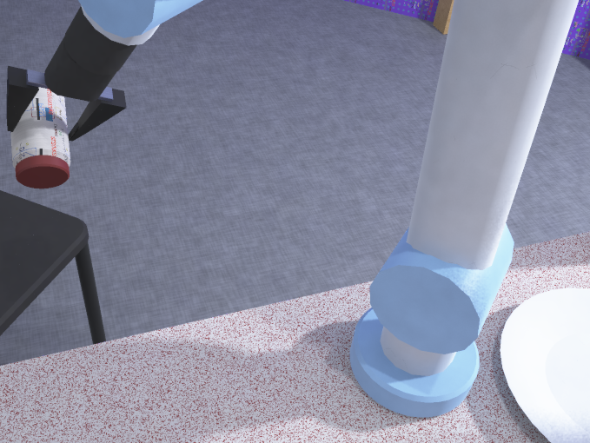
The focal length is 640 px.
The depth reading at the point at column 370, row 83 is 2.5 m.
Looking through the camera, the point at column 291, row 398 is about 0.6 m away.
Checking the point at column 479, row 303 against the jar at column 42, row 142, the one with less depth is the point at column 479, row 303.
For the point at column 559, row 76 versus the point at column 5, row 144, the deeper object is the point at column 559, row 76.
